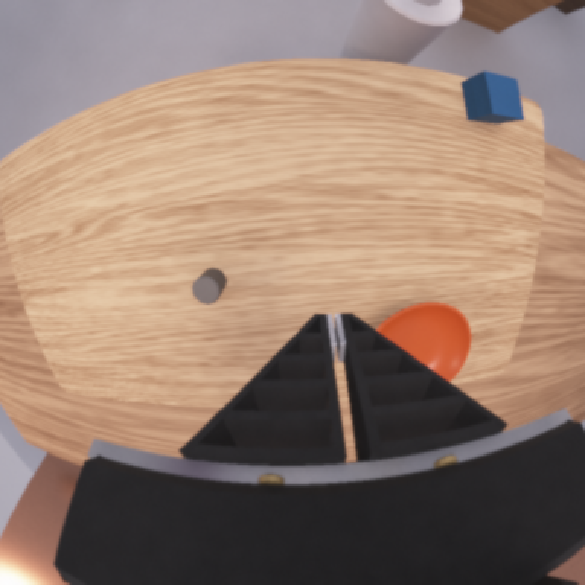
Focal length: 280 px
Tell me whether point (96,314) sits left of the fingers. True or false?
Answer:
True.
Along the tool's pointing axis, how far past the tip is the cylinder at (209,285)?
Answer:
109 mm.
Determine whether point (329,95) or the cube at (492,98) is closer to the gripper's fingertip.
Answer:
Point (329,95).
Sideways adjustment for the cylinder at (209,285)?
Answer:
85 mm left.
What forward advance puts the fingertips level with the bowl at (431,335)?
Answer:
122 mm.
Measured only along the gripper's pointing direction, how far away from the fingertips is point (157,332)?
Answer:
122 mm.
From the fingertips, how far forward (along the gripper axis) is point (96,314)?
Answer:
125 mm.
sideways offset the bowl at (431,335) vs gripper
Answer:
125 mm right.
